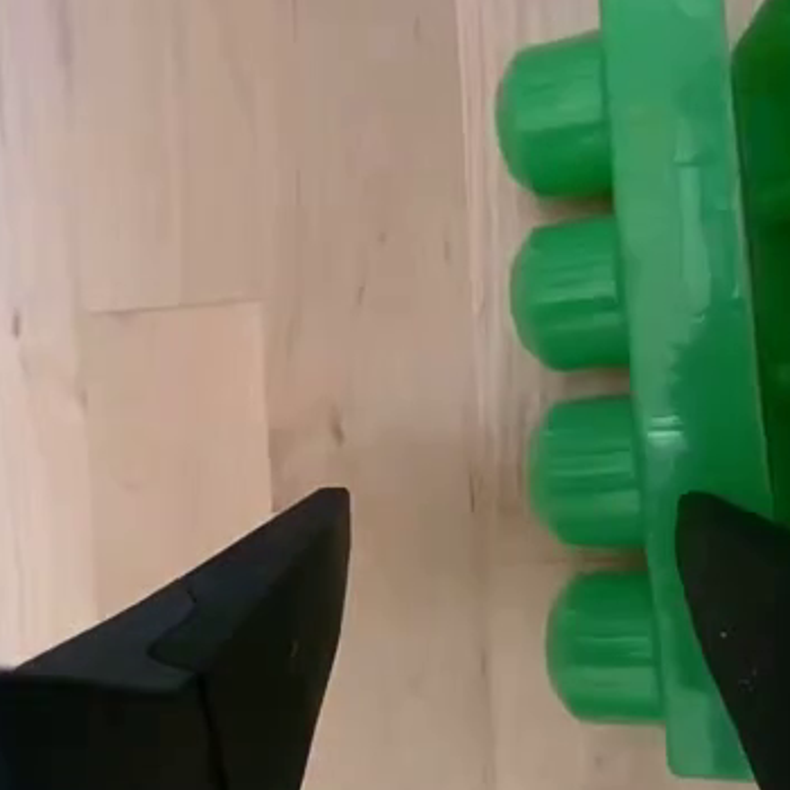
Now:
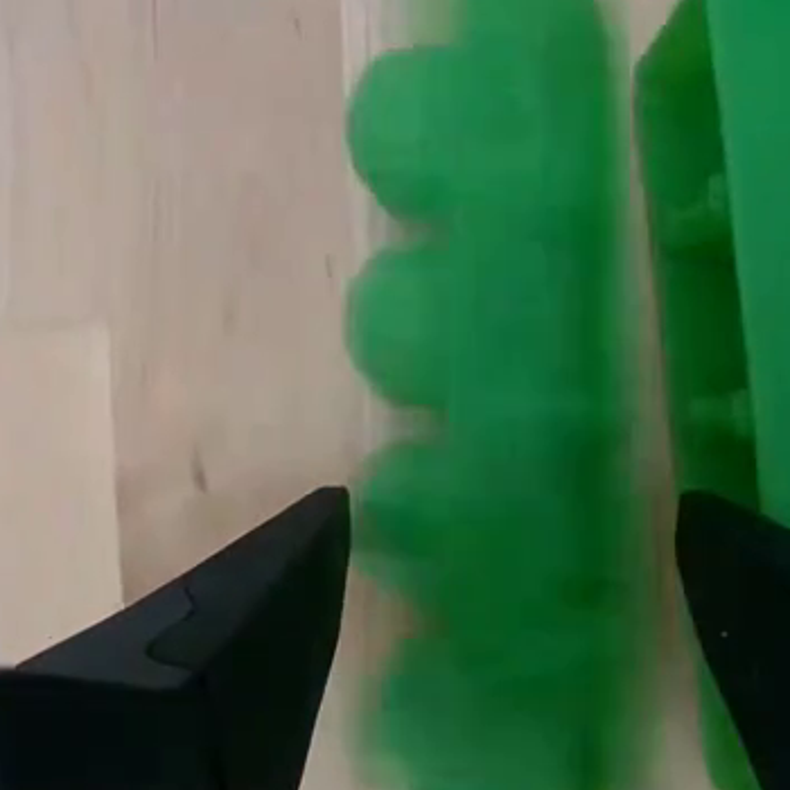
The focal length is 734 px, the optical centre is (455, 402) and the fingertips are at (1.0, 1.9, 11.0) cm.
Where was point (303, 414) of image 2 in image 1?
[427, 377]
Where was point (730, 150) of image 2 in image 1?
out of view
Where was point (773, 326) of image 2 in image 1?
out of view
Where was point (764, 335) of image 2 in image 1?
out of view
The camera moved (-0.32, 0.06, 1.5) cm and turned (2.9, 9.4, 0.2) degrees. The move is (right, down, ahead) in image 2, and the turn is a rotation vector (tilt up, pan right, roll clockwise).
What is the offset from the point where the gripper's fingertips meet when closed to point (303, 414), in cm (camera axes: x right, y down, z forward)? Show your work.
Match in image 1: (427, 377)
Lens distortion: small
Without the rotation = (427, 377) rotated by (-2.9, -9.4, -0.2) degrees = (305, 414)
Disparity in x = 305 − 303 = 2 px, too small to triangulate
Depth ≈ 12.9 cm
Right of the camera = (x − centre x) × depth / focal length = (303 − 455) × 12.9 / 734 = -2.7 cm
Down from the camera = (y − centre y) × depth / focal length = (414 − 402) × 12.9 / 734 = 0.2 cm
From the fingertips = (right, down, depth) − fingertips = (-2.7, 0.2, 12.9) − (1.0, 1.9, 11.0) = (-3.7, -1.7, 1.9) cm
Between the fingers? no
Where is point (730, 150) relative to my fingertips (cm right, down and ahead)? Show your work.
Match in image 1: out of view, so can't triangulate
Depth ≈ 9.3 cm
Right of the camera = (x − centre x) × depth / focal length = (730 − 455) × 9.3 / 734 = 3.5 cm
Down from the camera = (y − centre y) × depth / focal length = (150 − 402) × 9.3 / 734 = -3.2 cm
From the fingertips = (right, down, depth) − fingertips = (3.5, -3.2, 9.3) − (1.0, 1.9, 11.0) = (2.5, -5.1, -1.7) cm
Between the fingers? no
